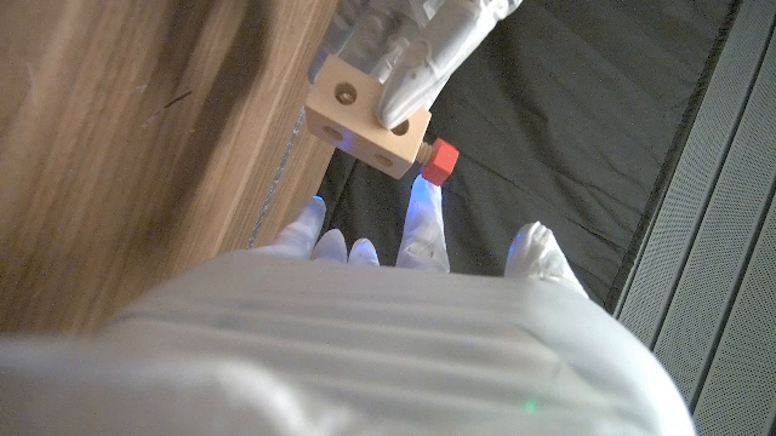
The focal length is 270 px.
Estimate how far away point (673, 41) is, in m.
0.699
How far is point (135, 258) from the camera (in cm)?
17.9
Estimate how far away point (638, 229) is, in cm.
71.6
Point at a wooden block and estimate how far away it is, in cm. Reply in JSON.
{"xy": [343, 97], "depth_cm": 13.1}
